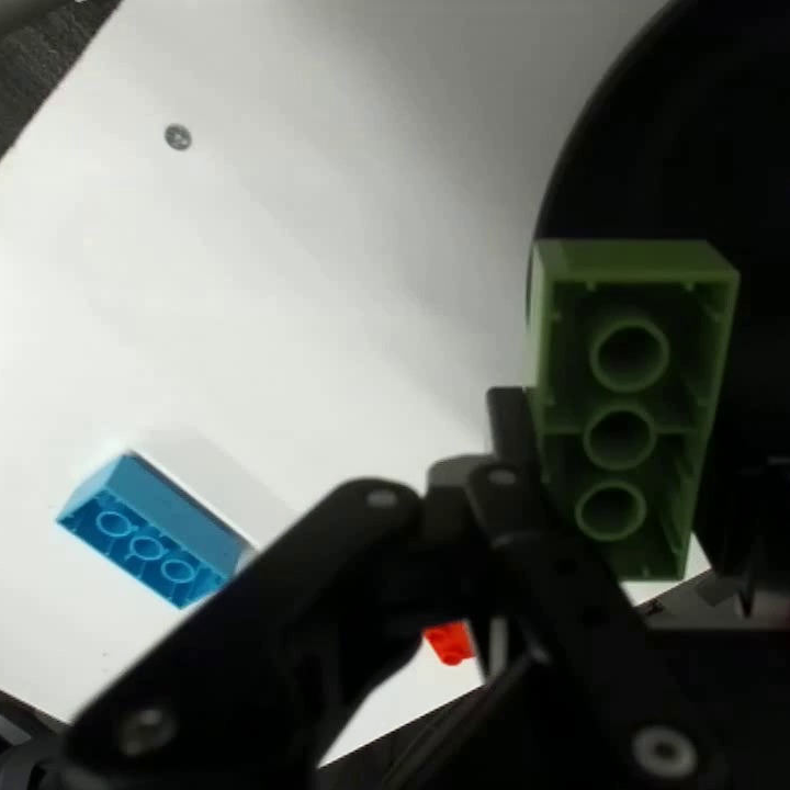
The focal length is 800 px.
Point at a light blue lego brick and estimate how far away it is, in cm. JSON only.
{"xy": [132, 517], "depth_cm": 32.2}
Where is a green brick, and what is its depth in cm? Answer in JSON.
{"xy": [630, 297], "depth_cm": 13.9}
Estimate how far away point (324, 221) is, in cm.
26.0
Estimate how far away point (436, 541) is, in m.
0.118
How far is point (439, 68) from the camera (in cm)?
23.3
